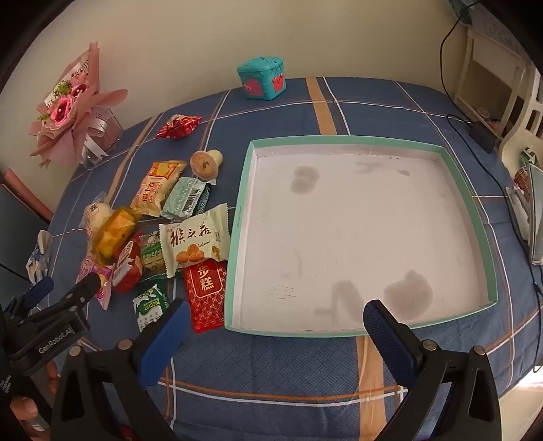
- Going by depth from the camera, is the surface at (257, 256) the nearer one relative to the surface at (350, 146)?
- yes
- depth of the surface at (123, 336)
Report lengths in cm.
- 19.6 cm
- Which is closer to where the photo was taken from, the surface at (220, 284) or the surface at (281, 338)?
- the surface at (281, 338)
